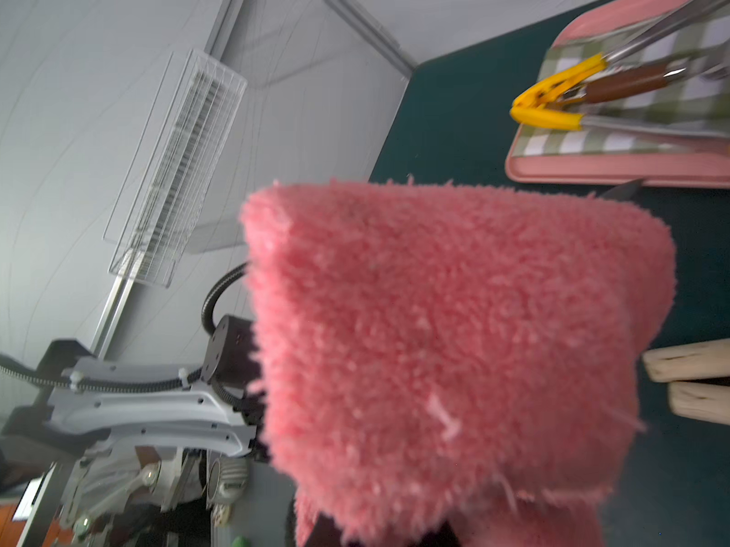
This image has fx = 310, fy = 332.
<question>At what distance from the camera does point (144,436) appear?
(1) 81.2 centimeters
(2) 39.1 centimeters</question>
<answer>(2) 39.1 centimeters</answer>
<question>At what distance from the camera does point (191,167) appear?
(1) 21.4 centimeters
(2) 113.1 centimeters
(3) 64.9 centimeters
(4) 37.3 centimeters</question>
<answer>(3) 64.9 centimeters</answer>
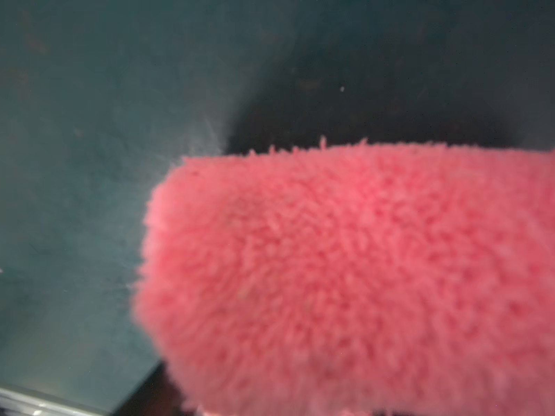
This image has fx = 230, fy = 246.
<question>At what distance from the camera does point (67,356) appear?
(1) 28.3 centimeters
(2) 9.2 centimeters
(3) 49.6 centimeters
(4) 16.2 centimeters</question>
<answer>(4) 16.2 centimeters</answer>
<question>At what distance from the camera does point (252,82) appear?
(1) 10.5 centimeters
(2) 4.1 centimeters
(3) 6.6 centimeters</question>
<answer>(3) 6.6 centimeters</answer>
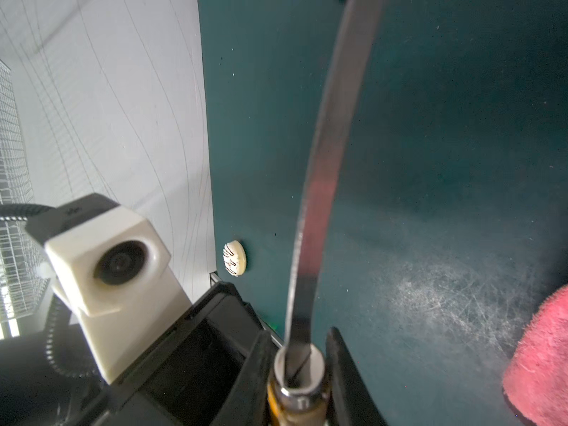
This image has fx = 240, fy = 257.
<question>At what distance from the camera does point (192,168) appear?
(1) 127.8 centimeters
(2) 65.8 centimeters</question>
<answer>(2) 65.8 centimeters</answer>
<question>At what distance from the camera does point (146,177) appear?
(1) 59.7 centimeters
(2) 191.0 centimeters
(3) 106.8 centimeters</question>
<answer>(1) 59.7 centimeters</answer>
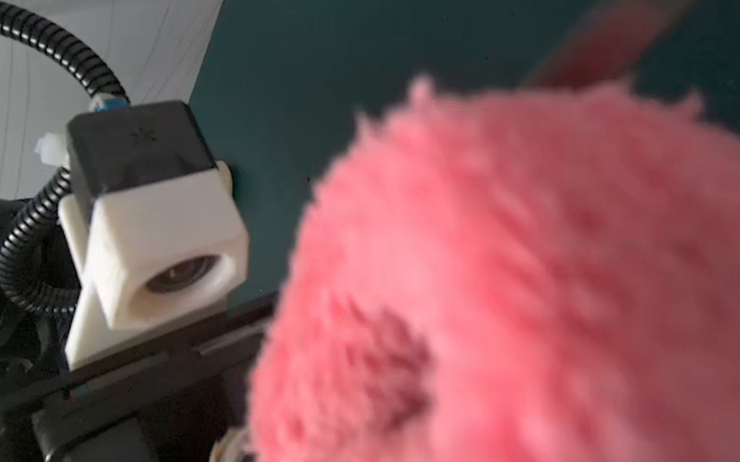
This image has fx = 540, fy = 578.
<question>At what distance from the camera does point (91,291) appear?
(1) 15.2 centimeters
(2) 2.2 centimeters
(3) 8.0 centimeters
(4) 4.2 centimeters</question>
<answer>(1) 15.2 centimeters</answer>
<question>At what distance from the camera does point (157,222) appear?
(1) 18.0 centimeters
(2) 12.9 centimeters
(3) 25.3 centimeters</question>
<answer>(2) 12.9 centimeters</answer>
